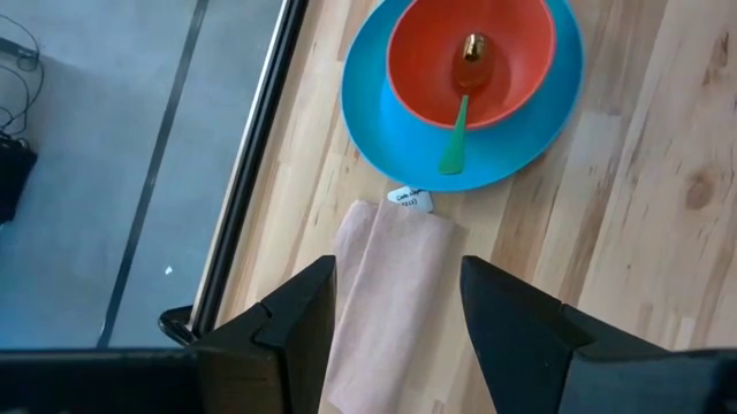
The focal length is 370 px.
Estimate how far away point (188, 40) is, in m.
1.860
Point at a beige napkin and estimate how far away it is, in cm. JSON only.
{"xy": [393, 239], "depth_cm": 41.5}
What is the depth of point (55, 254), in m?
2.125
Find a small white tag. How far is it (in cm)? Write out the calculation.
Location: (412, 197)
Edges: (392, 192), (432, 203)
Span in the image = √((432 − 392)² + (203 − 192)²) = 41 px
Actual span ≈ 4.7 cm
Distance = focal length × actual span ÷ span in the image = 370 × 4.7 ÷ 41 = 42.4 cm
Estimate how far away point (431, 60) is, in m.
0.400
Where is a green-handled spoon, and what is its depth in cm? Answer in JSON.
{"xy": [472, 62], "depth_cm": 38.7}
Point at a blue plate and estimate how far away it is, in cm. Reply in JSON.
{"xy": [400, 144], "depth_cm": 42.8}
